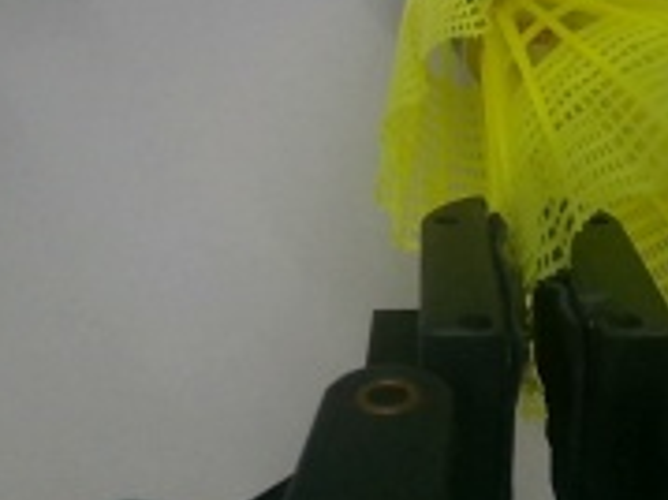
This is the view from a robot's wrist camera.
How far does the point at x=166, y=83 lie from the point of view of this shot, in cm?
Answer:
About 17.0 centimetres
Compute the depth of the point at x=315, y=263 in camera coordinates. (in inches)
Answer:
About 5.9 inches
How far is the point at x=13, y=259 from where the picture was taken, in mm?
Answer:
About 163 millimetres
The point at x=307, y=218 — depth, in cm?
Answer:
About 15.3 centimetres
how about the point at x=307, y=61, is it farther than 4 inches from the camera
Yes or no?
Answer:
Yes
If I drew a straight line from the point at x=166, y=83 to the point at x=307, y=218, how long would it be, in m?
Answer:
About 0.044 metres
